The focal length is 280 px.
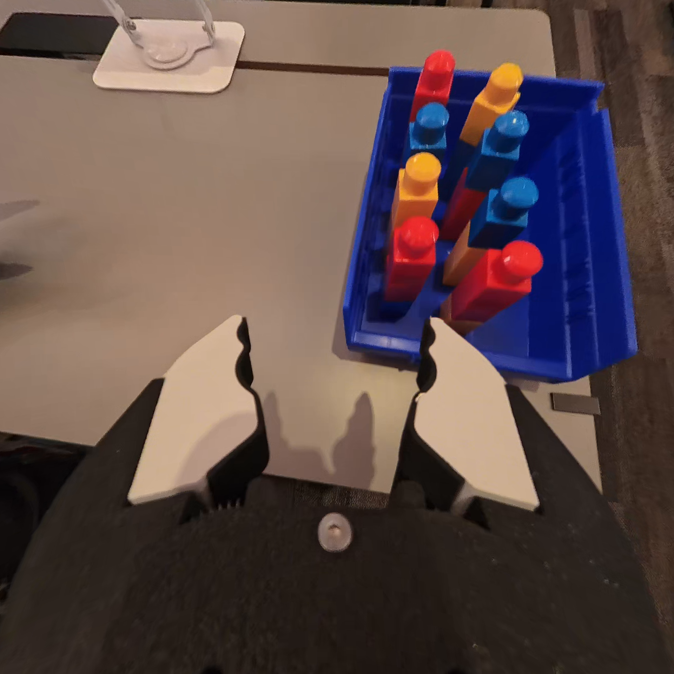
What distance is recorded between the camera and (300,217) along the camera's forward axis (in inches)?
14.55

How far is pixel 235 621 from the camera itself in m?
0.04

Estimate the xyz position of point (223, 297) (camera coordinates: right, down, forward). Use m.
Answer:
(-0.136, -0.047, 0.340)

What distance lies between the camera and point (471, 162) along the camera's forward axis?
27.0 centimetres

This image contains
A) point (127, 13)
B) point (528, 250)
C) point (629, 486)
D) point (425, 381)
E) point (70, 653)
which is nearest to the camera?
point (70, 653)

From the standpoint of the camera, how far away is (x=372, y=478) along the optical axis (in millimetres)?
279

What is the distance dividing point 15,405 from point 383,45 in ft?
2.33

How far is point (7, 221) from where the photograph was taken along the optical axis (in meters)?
0.38

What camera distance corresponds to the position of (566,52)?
1.49 m

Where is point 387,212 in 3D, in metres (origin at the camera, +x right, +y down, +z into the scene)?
(0.065, -0.161, 0.364)

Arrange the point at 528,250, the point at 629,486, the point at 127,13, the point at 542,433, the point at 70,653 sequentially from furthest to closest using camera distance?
1. the point at 629,486
2. the point at 127,13
3. the point at 528,250
4. the point at 542,433
5. the point at 70,653

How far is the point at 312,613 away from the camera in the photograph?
0.04m

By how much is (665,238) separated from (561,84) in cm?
143.2

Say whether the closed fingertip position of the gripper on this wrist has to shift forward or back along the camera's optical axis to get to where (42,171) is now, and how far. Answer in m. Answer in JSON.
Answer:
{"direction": "forward", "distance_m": 0.263}

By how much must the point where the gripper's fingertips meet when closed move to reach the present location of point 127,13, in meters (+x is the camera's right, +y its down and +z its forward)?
(-0.375, -0.570, 0.363)

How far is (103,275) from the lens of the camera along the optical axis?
13.95 inches

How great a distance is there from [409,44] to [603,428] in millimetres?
1228

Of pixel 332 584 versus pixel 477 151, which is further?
pixel 477 151

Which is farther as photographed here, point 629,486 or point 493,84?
point 629,486

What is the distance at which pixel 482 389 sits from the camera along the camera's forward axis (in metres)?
0.09

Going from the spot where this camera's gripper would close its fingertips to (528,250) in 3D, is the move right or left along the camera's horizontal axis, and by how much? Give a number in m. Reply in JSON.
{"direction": "right", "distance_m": 0.130}

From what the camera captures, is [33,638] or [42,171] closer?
[33,638]

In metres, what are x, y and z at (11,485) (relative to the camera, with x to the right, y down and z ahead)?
(-0.376, 0.171, 0.326)

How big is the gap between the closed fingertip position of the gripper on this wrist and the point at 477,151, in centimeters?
22.8

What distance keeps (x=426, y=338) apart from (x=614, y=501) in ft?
4.19

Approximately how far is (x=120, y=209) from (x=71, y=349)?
19.6 centimetres

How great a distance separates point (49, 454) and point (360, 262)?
45.6 centimetres
